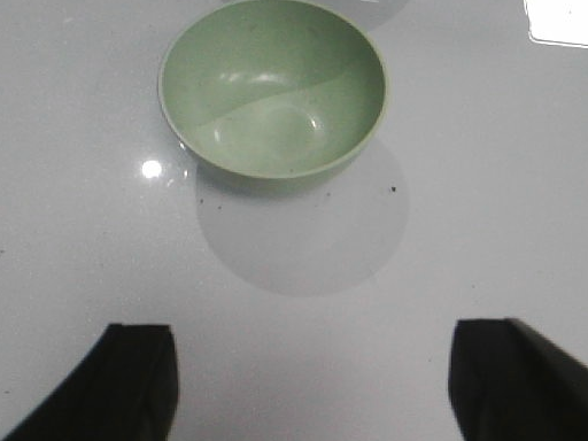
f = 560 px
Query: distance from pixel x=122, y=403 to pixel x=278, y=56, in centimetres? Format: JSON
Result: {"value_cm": 33.5}
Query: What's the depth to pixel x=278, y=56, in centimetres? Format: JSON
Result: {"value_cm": 39.1}
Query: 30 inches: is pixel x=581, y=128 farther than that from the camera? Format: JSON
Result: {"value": false}
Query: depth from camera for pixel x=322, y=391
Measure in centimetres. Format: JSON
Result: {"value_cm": 31.2}
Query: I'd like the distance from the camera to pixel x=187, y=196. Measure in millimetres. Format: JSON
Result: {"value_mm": 362}
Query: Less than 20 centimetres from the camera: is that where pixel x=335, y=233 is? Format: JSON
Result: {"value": false}
